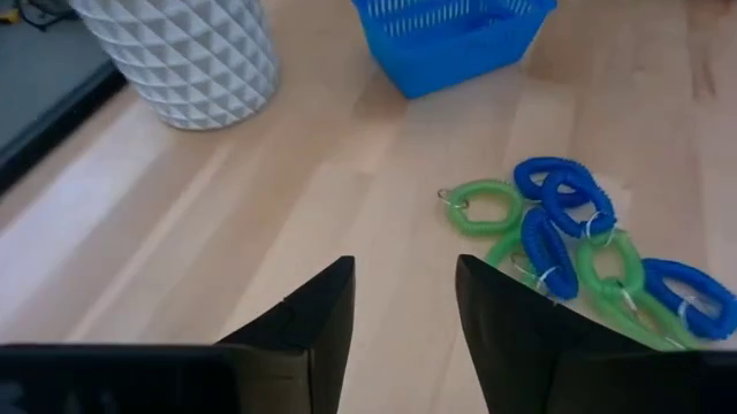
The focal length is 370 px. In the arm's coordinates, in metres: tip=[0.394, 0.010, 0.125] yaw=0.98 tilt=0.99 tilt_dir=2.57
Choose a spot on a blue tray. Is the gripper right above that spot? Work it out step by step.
Blue tray: pixel (454, 41)
Where the gripper would land: (397, 380)
Error right in the picture ≈ 0.055 m
Error up in the picture ≈ 0.243 m
Picture right, in the arm's axes = (cos(yaw), sin(yaw)) = (cos(0.98), sin(0.98)) = (0.557, 0.830)
Picture up, in the arm's axes = (-sin(yaw), cos(yaw)) = (-0.830, 0.557)
Move = error right * picture right + error up * picture up = 0.055 * (0.557, 0.830) + 0.243 * (-0.830, 0.557) = (-0.171, 0.181) m
Target = tip + move = (0.394, 0.010) + (-0.171, 0.181) = (0.223, 0.191) m
Length of the move = sqrt((-0.171)^2 + 0.181^2) = 0.249 m
Lined up (within 0.02 m)? 0.249 >= 0.02, so no
